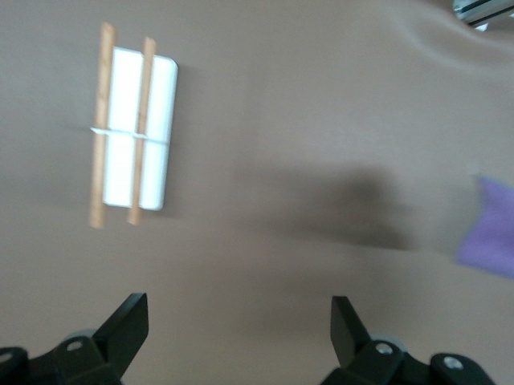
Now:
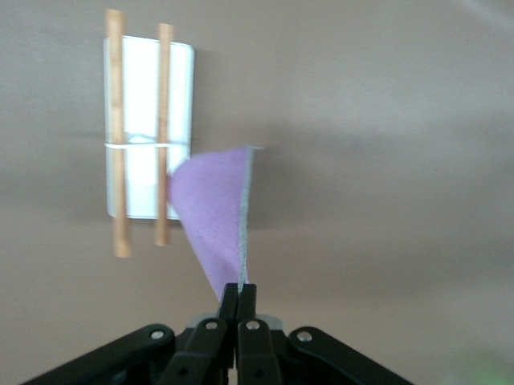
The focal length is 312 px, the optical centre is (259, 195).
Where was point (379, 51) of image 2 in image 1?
[338, 77]
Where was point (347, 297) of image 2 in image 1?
[307, 298]
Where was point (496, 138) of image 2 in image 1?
[445, 159]
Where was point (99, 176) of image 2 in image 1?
[86, 165]
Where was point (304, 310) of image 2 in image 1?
[266, 307]
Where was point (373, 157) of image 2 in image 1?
[333, 168]
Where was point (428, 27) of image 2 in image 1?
[381, 60]
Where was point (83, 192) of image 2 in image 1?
[71, 178]
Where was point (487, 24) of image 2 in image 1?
[431, 62]
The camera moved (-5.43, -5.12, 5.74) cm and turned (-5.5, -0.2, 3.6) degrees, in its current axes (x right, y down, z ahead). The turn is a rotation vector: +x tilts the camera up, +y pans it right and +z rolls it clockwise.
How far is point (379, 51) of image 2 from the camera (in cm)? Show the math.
In image 1: (338, 77)
Lens distortion: small
Corrected for the turn = (338, 77) rotated by (5.5, 0.2, -3.6) degrees = (334, 36)
Parallax in x = 334 - 379 = -45 px
Pixels from centre = 334 - 259 = 75 px
Depth = (focal length * move right - pixels from centre * move ahead) / parallax = (312 * (-5.43) - 75 * 5.74) / (-45) = (-1694.16 - 430.5) / (-45) = -2124.66 / (-45) = 47.2 cm
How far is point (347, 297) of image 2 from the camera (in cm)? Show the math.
In image 1: (307, 298)
Lens distortion: small
Corrected for the turn = (307, 298) rotated by (5.5, 0.2, -3.6) degrees = (312, 263)
Parallax in x = 312 - 347 = -35 px
Pixels from centre = 312 - 259 = 53 px
Depth = (focal length * move right - pixels from centre * move ahead) / parallax = (312 * (-5.43) - 53 * 5.74) / (-35) = (-1694.16 - 304.22) / (-35) = -1998.38 / (-35) = 57.1 cm
